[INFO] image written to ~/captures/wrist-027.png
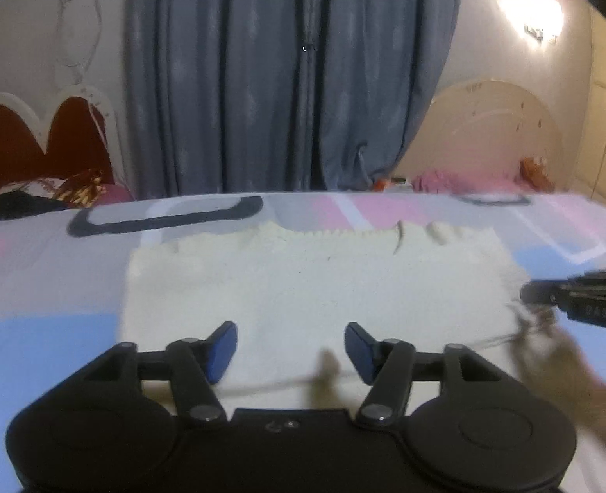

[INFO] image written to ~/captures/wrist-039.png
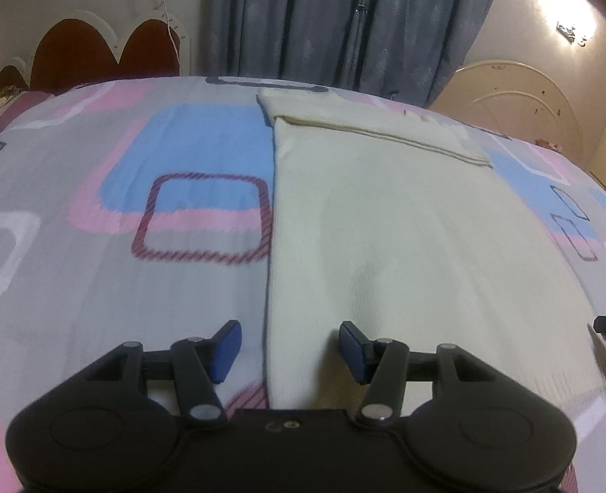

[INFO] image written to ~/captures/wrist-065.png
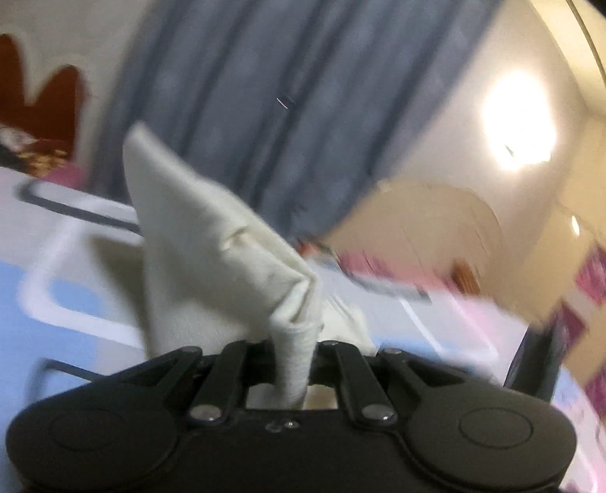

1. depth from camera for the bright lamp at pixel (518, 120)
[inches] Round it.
56 in
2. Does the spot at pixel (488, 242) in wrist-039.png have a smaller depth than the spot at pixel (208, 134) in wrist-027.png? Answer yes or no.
Yes
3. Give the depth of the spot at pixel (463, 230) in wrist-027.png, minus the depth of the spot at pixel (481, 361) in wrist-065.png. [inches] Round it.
-5 in
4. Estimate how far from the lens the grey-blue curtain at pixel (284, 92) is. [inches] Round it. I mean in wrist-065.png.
42 in
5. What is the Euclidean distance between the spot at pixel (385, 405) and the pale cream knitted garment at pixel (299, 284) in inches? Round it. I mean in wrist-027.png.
7 in
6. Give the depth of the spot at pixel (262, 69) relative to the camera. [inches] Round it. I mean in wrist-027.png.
37 in
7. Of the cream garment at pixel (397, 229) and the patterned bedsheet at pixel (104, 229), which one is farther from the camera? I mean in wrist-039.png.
The cream garment
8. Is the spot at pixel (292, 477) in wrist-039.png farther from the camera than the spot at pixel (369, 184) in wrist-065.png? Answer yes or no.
No
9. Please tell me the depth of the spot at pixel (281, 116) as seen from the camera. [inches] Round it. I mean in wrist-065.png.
44 in
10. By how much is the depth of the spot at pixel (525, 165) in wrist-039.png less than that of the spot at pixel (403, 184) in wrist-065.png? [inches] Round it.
37 in
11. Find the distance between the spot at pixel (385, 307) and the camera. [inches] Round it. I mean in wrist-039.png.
7 in
